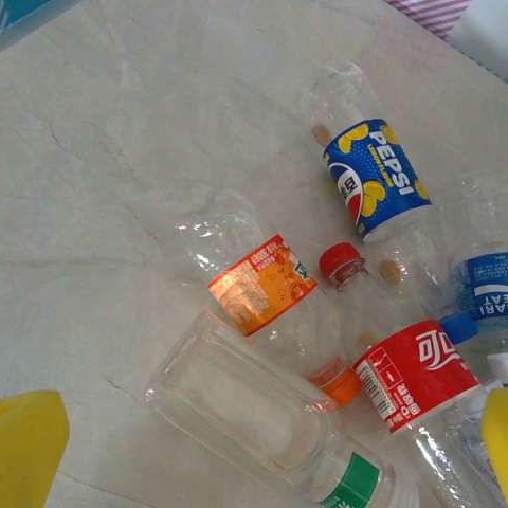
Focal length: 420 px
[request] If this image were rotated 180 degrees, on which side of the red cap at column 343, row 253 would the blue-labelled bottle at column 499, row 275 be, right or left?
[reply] left
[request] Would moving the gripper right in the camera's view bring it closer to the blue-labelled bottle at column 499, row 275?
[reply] yes
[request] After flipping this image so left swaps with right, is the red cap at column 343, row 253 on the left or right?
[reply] left
